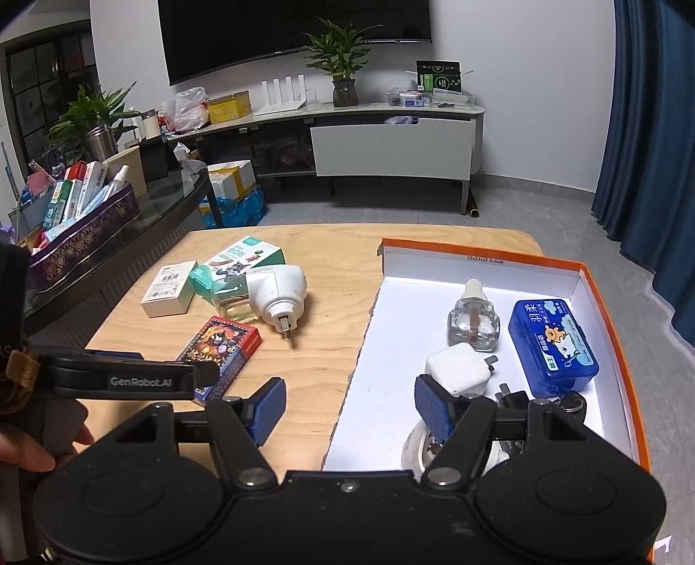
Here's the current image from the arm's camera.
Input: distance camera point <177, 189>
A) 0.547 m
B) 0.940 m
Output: A) 0.547 m
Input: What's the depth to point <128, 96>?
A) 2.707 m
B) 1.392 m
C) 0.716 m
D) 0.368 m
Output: B) 1.392 m
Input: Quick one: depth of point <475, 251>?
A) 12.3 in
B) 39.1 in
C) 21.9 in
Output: A) 12.3 in
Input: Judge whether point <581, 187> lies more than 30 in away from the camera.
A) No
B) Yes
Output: B) Yes
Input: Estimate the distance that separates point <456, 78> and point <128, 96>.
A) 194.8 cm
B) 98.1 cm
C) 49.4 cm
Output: A) 194.8 cm
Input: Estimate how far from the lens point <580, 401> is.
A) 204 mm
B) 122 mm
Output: A) 204 mm
